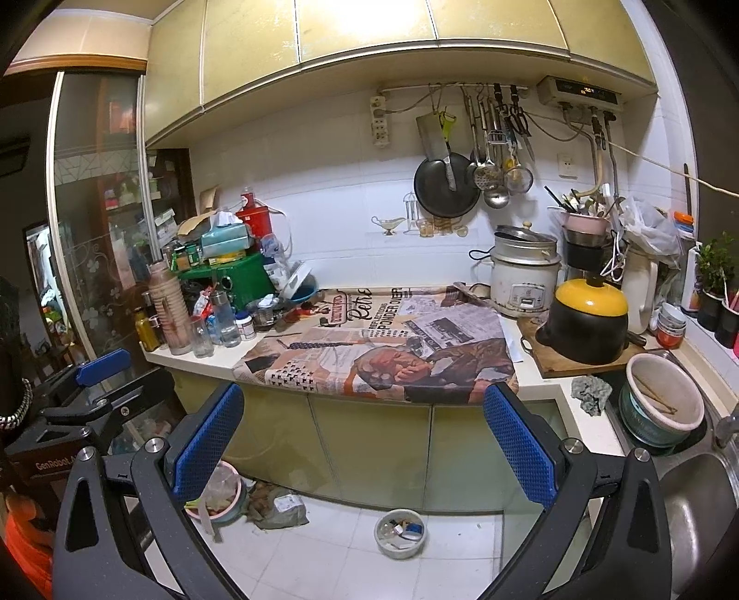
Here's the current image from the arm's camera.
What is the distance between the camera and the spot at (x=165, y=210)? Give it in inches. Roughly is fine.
approximately 43 in

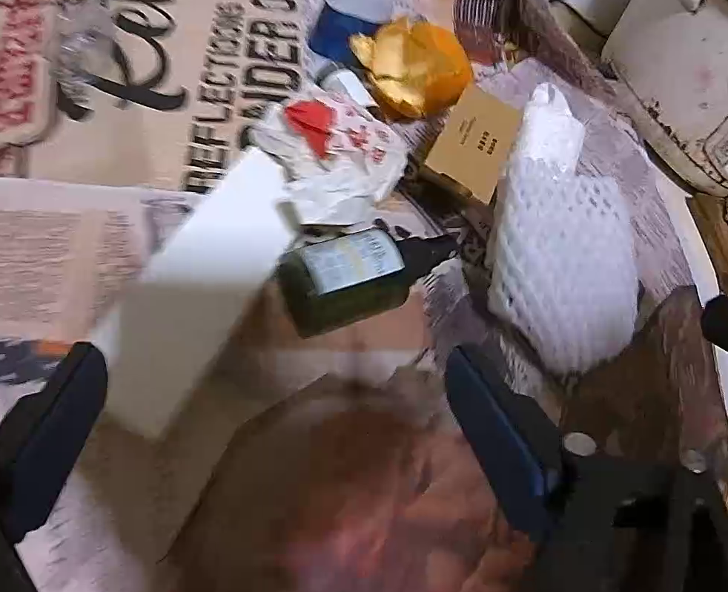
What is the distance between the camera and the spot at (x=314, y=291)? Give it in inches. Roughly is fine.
approximately 7 in

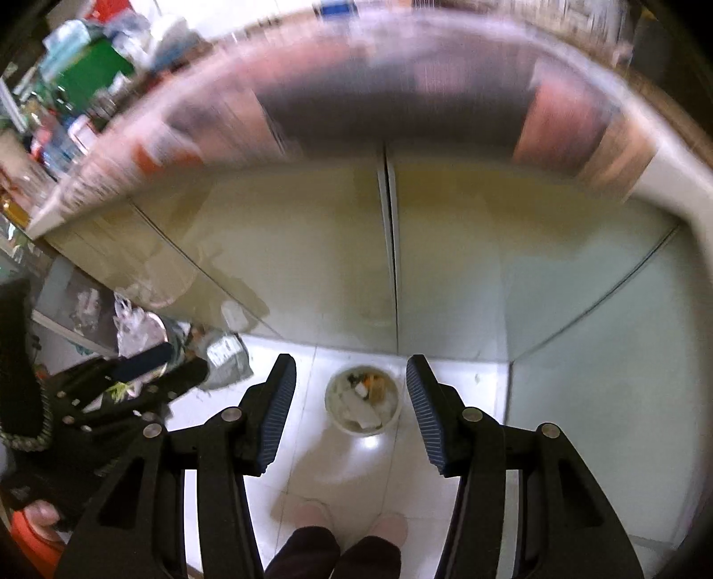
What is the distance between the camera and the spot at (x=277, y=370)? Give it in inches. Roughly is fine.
approximately 4 in

